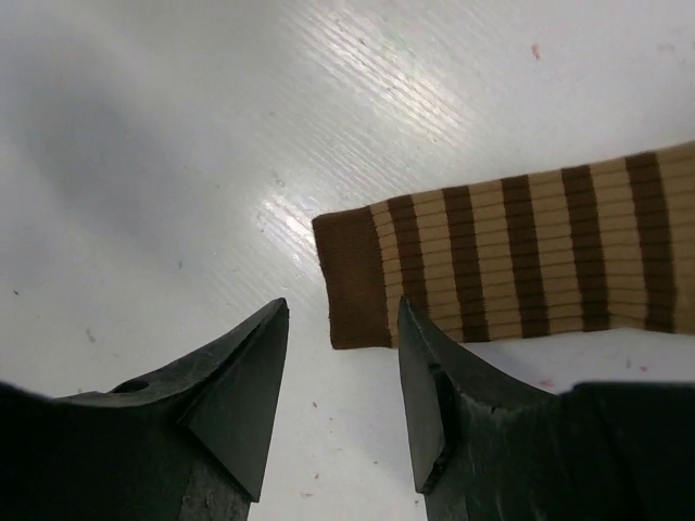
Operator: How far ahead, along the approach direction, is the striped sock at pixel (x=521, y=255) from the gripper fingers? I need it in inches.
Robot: 1.7 inches
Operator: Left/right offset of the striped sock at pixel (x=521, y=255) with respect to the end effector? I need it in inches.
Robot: right by 3.1 inches
